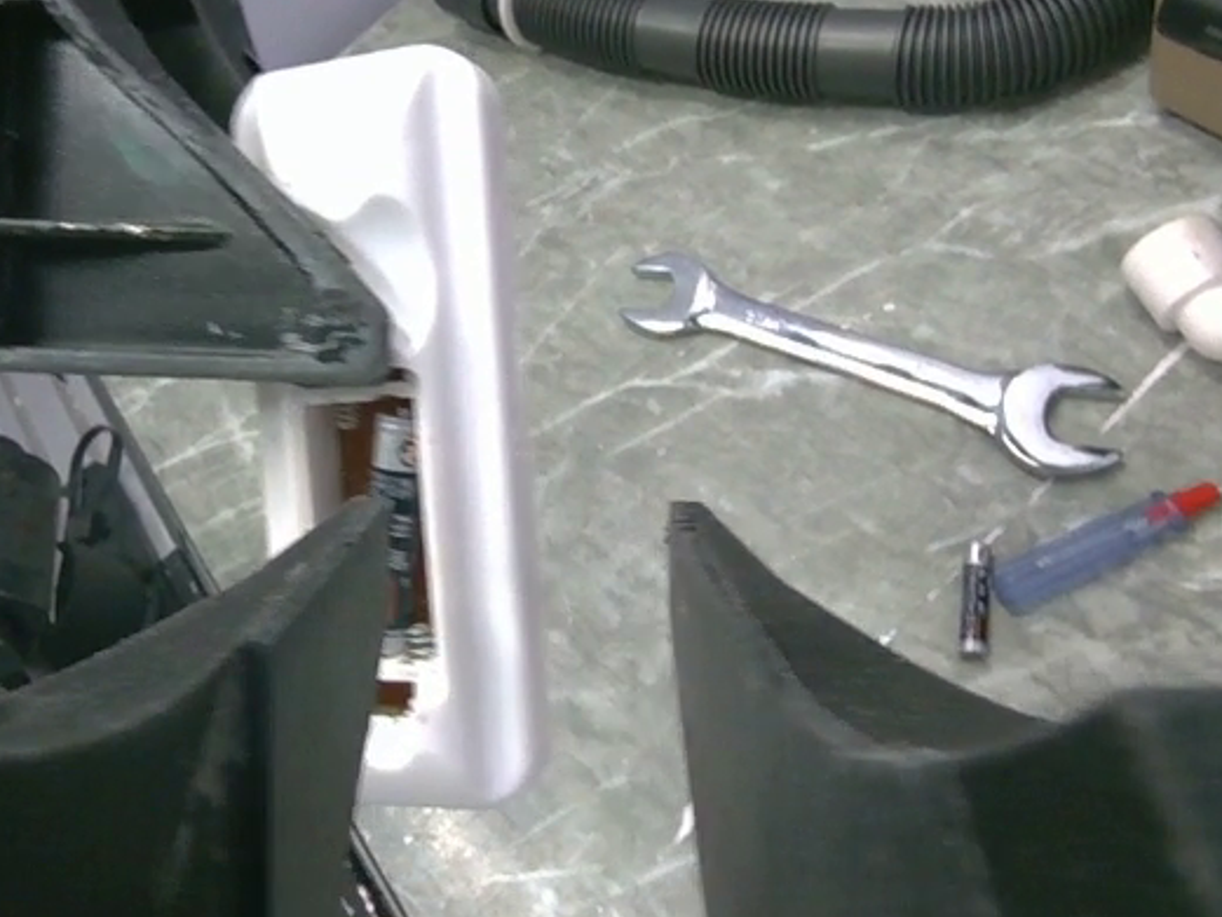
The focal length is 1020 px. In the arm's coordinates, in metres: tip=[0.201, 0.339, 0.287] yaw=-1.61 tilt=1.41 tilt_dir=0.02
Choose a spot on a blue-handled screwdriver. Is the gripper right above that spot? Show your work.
Blue-handled screwdriver: pixel (1080, 557)
Going straight down, the gripper lands at: (814, 799)
Error right in the image: about 0.107 m
Error up in the image: about 0.076 m
Image right, in the arm's axes = (cos(yaw), sin(yaw)) = (cos(-1.61), sin(-1.61)) = (-0.039, -0.999)
Image up, in the arm's axes = (-sin(yaw), cos(yaw)) = (0.999, -0.039)
Move = error right * image right + error up * image up = 0.107 * (-0.039, -0.999) + 0.076 * (0.999, -0.039) = (0.072, -0.110) m
New position = tip + move = (0.201, 0.339) + (0.072, -0.110) = (0.273, 0.229) m
Length of the move = sqrt(0.072^2 + (-0.110)^2) = 0.131 m
Lined up (within 0.02 m)? 0.131 >= 0.02, so no
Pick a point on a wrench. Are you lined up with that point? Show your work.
Wrench: pixel (1002, 404)
Going straight down, the gripper lands at: (814, 799)
Error right in the image: about 0.093 m
Error up in the image: about 0.143 m
Image right, in the arm's axes = (cos(yaw), sin(yaw)) = (cos(-1.61), sin(-1.61)) = (-0.039, -0.999)
Image up, in the arm's axes = (-sin(yaw), cos(yaw)) = (0.999, -0.039)
Move = error right * image right + error up * image up = 0.093 * (-0.039, -0.999) + 0.143 * (0.999, -0.039) = (0.139, -0.098) m
New position = tip + move = (0.201, 0.339) + (0.139, -0.098) = (0.340, 0.241) m
Length of the move = sqrt(0.139^2 + (-0.098)^2) = 0.170 m
Lined up (within 0.02 m)? 0.170 >= 0.02, so no
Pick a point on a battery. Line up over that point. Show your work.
Battery: pixel (976, 575)
Going straight down, the gripper lands at: (814, 799)
Error right in the image: about 0.071 m
Error up in the image: about 0.075 m
Image right, in the arm's axes = (cos(yaw), sin(yaw)) = (cos(-1.61), sin(-1.61)) = (-0.039, -0.999)
Image up, in the arm's axes = (-sin(yaw), cos(yaw)) = (0.999, -0.039)
Move = error right * image right + error up * image up = 0.071 * (-0.039, -0.999) + 0.075 * (0.999, -0.039) = (0.072, -0.074) m
New position = tip + move = (0.201, 0.339) + (0.072, -0.074) = (0.273, 0.265) m
Length of the move = sqrt(0.072^2 + (-0.074)^2) = 0.103 m
Lined up already (within 0.02 m)? 0.103 >= 0.02, so no
